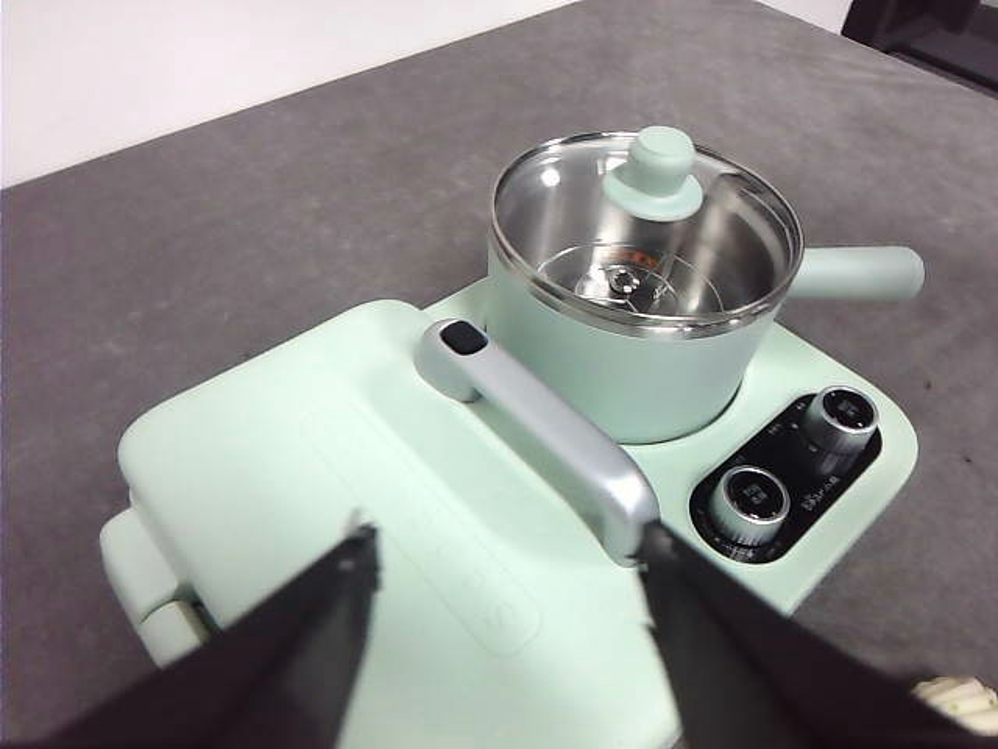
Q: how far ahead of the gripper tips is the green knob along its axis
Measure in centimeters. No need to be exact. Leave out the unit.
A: 24
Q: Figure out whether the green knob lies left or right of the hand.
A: right
